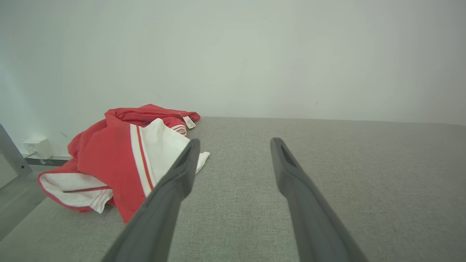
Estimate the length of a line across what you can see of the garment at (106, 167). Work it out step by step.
Physical size ≈ 21.4 cm
Edges: (75, 209), (154, 105)
Size in the image = √((154 − 75)² + (209 − 105)²) = 131 px
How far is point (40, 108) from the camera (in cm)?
67.1
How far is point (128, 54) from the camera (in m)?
0.57
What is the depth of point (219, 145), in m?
0.35
